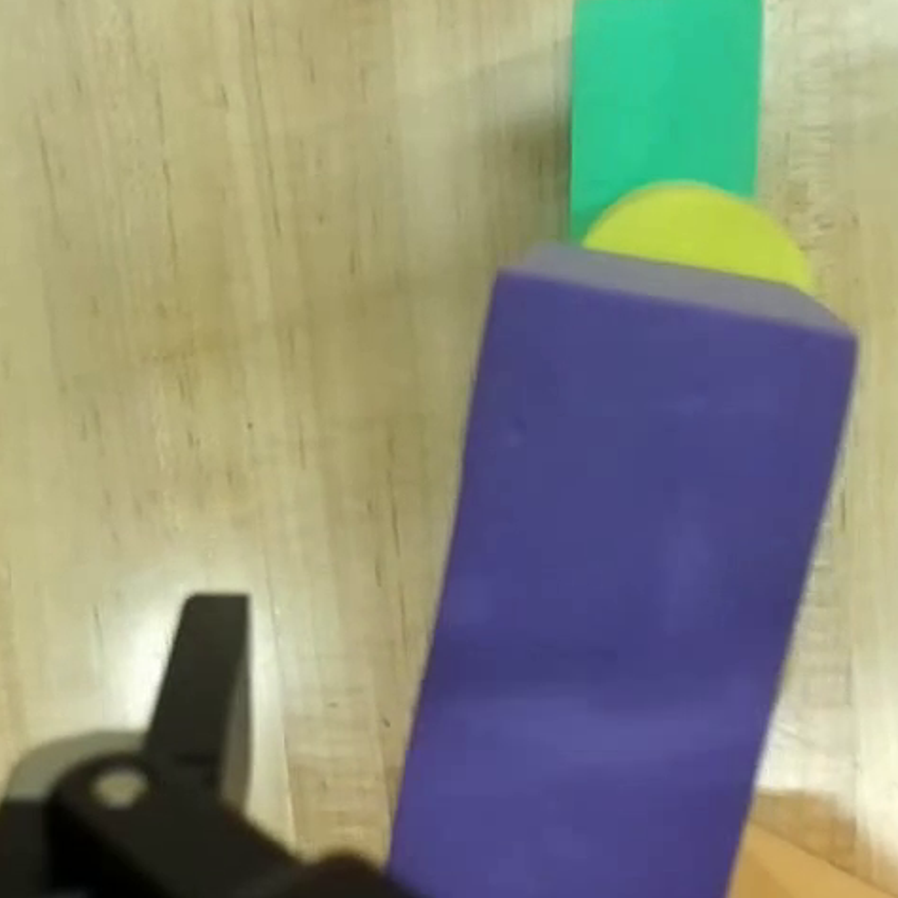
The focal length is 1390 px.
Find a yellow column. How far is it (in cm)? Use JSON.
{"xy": [705, 230], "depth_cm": 20.9}
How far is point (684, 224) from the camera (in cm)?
21.0
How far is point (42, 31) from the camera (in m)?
0.375
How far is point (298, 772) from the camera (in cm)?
41.2
